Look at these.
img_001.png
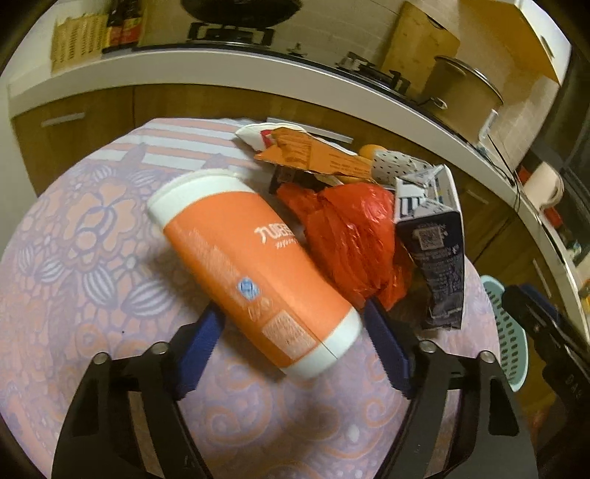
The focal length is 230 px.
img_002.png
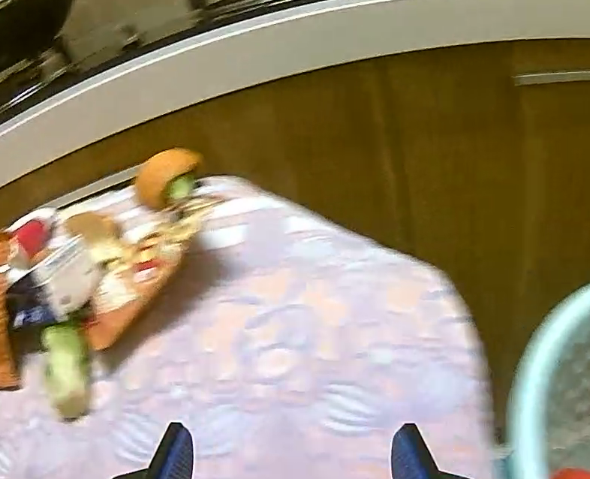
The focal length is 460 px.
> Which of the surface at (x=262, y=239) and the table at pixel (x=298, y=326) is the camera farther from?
the surface at (x=262, y=239)
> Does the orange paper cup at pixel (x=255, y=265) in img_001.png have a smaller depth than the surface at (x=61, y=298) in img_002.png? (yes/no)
yes
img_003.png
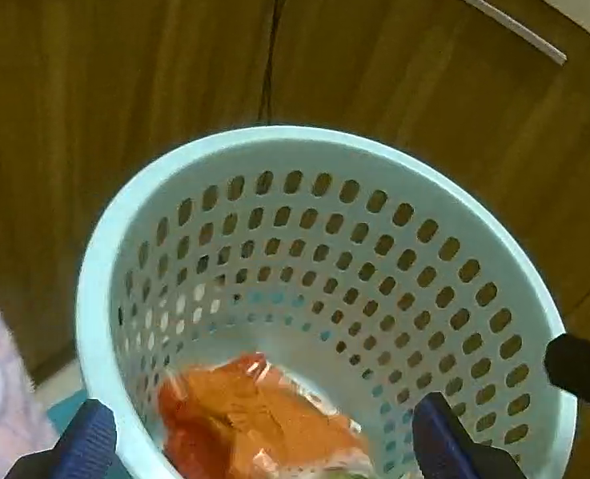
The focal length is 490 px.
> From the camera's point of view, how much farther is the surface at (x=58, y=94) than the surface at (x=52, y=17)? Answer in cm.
about 6.6cm
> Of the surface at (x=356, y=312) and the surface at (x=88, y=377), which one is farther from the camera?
the surface at (x=356, y=312)
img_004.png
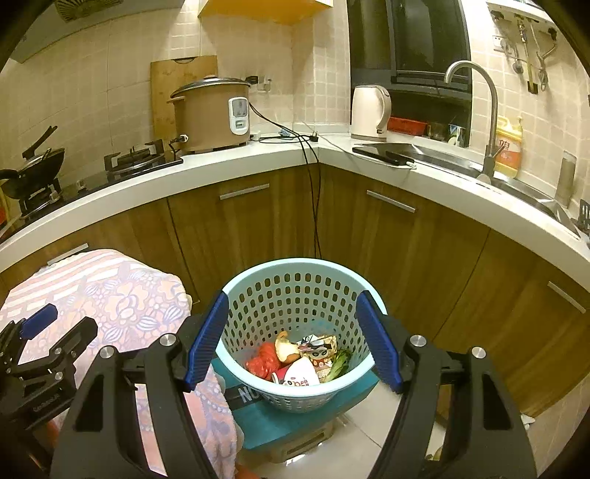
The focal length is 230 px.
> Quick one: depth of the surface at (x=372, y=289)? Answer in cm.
about 36.4cm
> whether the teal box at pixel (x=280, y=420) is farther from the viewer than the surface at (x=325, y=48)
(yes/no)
no
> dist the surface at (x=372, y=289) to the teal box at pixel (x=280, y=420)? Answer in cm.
about 33.7cm
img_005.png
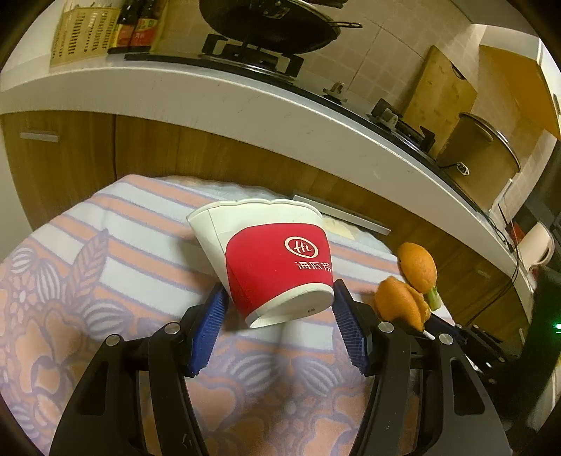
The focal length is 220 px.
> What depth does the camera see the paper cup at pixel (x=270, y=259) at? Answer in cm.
about 10.4cm
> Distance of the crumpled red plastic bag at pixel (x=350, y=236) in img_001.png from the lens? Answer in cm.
about 10.4cm
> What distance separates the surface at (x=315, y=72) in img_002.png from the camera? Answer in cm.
about 39.6cm
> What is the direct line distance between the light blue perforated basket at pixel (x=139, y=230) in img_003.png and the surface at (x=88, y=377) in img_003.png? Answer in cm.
about 9.1cm
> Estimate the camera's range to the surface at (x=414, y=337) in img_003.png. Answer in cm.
about 37.3cm
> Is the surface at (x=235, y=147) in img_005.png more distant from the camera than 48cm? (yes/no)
no
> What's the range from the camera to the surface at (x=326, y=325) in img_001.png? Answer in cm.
about 9.2cm
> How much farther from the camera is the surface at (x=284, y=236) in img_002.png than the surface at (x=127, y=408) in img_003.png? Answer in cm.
12.4cm
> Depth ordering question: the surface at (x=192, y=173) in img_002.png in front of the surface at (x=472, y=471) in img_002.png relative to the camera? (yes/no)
no
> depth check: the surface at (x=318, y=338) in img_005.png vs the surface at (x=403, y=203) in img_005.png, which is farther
the surface at (x=403, y=203) in img_005.png
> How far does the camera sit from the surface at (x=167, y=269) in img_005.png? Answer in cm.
about 13.0cm
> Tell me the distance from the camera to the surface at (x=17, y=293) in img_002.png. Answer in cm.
about 24.5cm
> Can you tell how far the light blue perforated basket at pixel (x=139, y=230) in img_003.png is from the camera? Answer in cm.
about 24.1cm
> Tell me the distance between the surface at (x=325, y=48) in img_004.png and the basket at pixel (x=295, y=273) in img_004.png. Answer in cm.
about 115.4cm
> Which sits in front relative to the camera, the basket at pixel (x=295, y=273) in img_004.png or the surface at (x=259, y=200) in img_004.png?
the basket at pixel (x=295, y=273) in img_004.png
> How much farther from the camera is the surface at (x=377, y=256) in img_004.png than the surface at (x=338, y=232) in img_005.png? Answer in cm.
37.3cm
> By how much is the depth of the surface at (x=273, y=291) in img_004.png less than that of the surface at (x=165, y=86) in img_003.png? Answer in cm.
9.9cm
